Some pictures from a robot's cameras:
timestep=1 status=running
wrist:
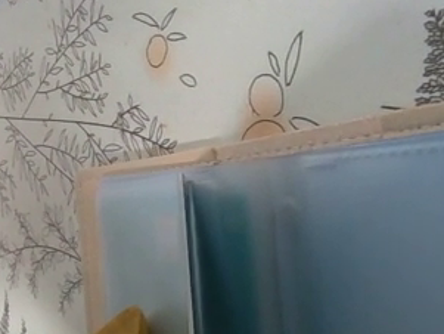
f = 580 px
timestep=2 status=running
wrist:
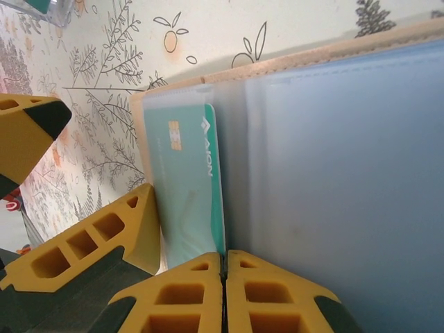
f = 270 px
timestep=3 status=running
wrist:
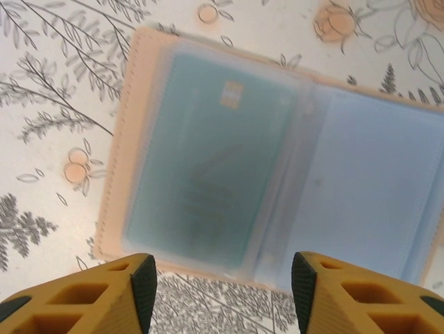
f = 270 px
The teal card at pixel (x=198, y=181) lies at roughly 12.3cm from the camera.
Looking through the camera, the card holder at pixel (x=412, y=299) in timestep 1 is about 9.2cm away.
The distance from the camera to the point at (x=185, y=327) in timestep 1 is 13.4cm.
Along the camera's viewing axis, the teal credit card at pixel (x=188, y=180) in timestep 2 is 10.6cm out.
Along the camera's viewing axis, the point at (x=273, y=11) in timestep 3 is 12.3cm out.
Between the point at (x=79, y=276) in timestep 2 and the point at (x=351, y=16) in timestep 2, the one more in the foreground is the point at (x=351, y=16) in timestep 2.
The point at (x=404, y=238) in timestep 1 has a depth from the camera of 9.3cm.
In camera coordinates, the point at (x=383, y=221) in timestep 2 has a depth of 6.2cm.
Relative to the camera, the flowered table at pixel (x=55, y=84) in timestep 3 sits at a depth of 12.3cm.
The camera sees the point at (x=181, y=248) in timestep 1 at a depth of 13.4cm.
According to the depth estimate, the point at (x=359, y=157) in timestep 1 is 10.1cm from the camera.
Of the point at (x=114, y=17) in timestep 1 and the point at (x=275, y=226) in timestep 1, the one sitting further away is the point at (x=114, y=17) in timestep 1.
